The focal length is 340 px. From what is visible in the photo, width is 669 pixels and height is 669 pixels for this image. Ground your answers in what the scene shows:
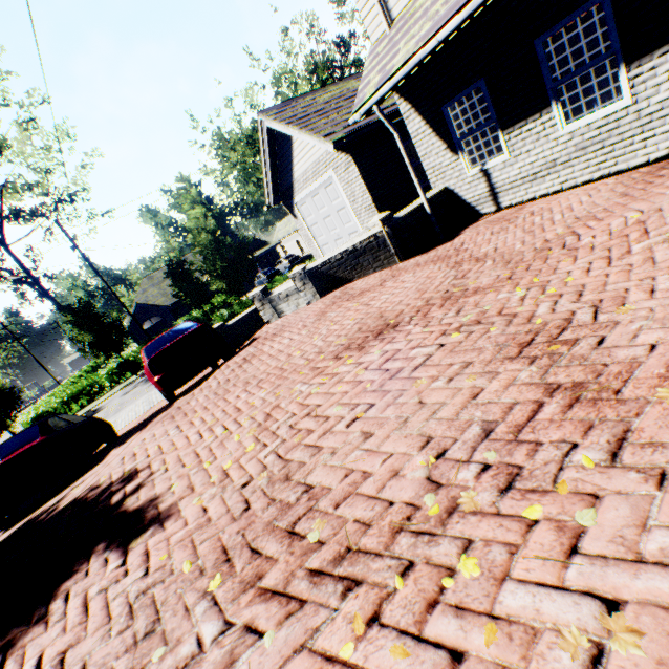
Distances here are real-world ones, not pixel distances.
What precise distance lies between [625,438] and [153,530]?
3828 millimetres

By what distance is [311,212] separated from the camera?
13.6 metres

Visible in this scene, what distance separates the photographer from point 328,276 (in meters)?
8.06

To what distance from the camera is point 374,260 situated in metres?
7.84

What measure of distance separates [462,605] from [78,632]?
9.54ft

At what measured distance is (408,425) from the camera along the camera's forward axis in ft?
8.93

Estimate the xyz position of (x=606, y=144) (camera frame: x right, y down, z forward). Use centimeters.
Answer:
(468, -328, 577)

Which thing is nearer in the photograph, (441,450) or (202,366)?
(441,450)

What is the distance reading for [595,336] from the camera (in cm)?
263

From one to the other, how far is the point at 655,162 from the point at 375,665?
798 centimetres

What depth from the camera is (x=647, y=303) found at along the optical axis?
2.69 m

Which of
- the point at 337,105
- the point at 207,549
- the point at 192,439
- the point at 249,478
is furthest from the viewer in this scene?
the point at 337,105

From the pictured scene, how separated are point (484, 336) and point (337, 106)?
11133mm

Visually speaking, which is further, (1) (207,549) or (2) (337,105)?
(2) (337,105)

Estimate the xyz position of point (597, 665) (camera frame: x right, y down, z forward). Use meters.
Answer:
(0.92, 1.16, 1.18)

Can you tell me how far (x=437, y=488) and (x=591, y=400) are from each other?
1135 mm

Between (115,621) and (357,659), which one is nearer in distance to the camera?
(357,659)

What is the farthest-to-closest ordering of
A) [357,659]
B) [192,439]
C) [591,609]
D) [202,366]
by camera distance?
[202,366] > [192,439] > [357,659] > [591,609]

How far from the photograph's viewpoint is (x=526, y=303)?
3.55 metres

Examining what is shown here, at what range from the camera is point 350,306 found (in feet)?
20.8

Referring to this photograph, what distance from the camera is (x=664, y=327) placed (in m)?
2.39

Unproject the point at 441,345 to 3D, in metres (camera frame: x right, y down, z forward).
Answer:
(1.14, 0.12, 3.57)

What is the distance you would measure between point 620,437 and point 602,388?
430mm
